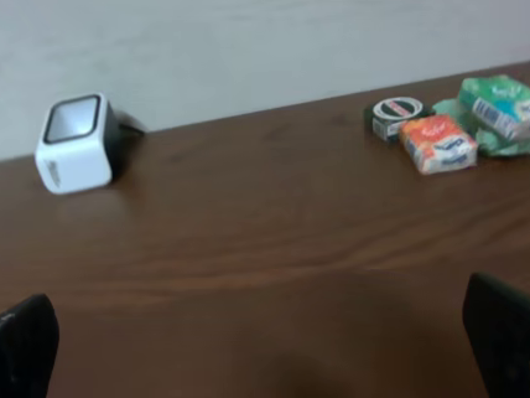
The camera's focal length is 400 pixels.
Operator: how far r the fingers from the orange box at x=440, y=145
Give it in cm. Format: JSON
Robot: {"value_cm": 36.3}
